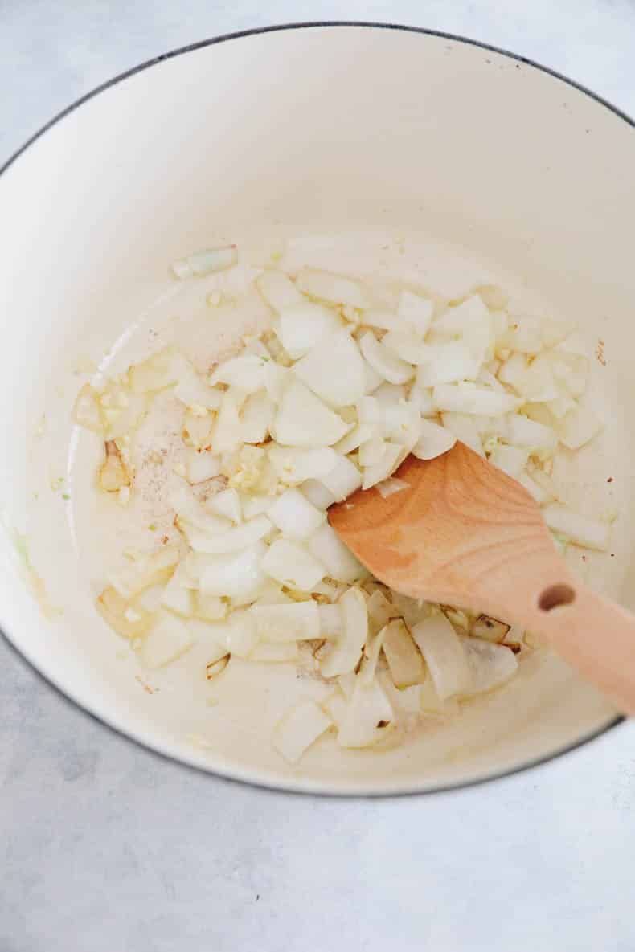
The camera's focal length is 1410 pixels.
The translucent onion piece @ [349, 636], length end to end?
Somewhere around 3 centimeters.
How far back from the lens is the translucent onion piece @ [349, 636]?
The camera is 48 centimeters from the translucent onion piece @ [349, 636].
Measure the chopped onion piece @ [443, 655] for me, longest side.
3 centimeters end to end.
